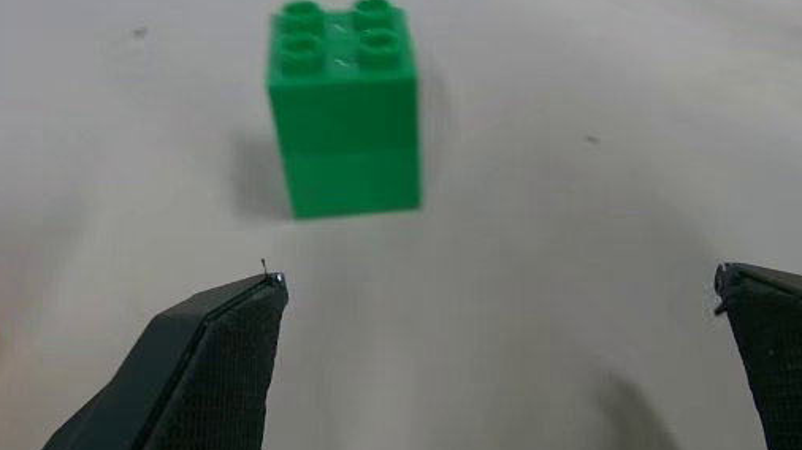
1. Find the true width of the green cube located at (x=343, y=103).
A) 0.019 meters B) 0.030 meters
B)
